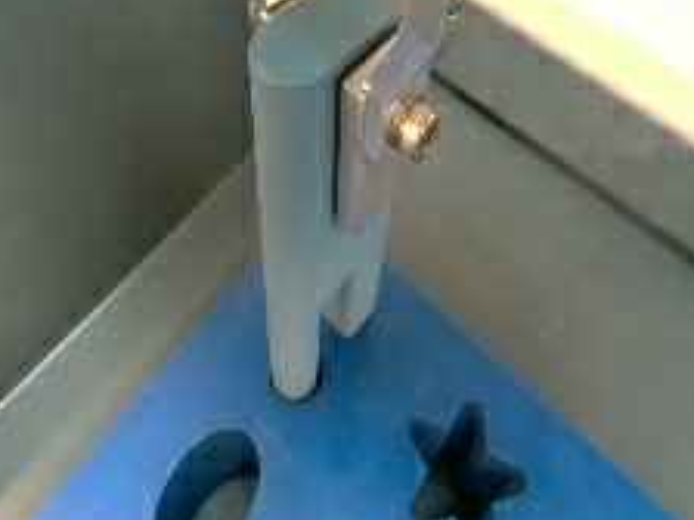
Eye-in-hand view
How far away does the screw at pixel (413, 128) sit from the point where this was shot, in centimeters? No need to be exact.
11 centimeters

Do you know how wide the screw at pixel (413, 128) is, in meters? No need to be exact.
0.01 meters

